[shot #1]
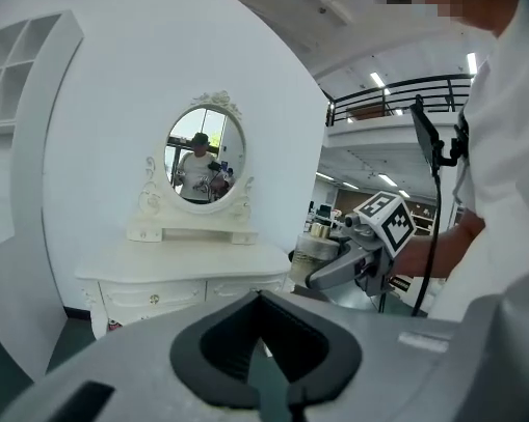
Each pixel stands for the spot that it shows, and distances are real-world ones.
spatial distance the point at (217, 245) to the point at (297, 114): 120 cm.
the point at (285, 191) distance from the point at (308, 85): 100 cm.
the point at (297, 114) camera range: 120 cm.
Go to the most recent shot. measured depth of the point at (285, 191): 128 cm.
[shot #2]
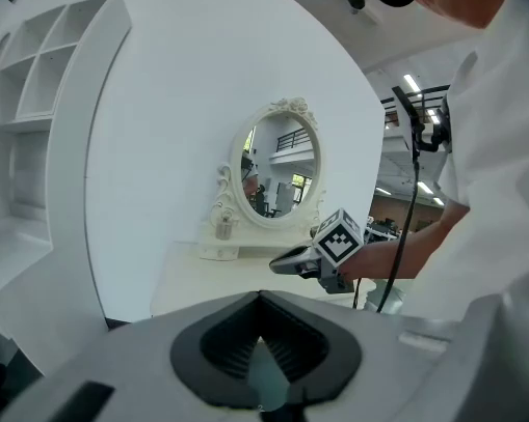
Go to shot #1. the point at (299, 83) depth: 114 cm.
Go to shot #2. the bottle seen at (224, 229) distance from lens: 77 cm.
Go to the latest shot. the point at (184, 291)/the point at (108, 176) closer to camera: The point at (184, 291).
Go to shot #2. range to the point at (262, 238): 86 cm.
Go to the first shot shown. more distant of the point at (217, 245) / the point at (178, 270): The point at (217, 245).
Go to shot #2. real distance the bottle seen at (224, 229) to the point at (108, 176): 69 cm.
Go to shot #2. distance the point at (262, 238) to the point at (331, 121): 90 cm.
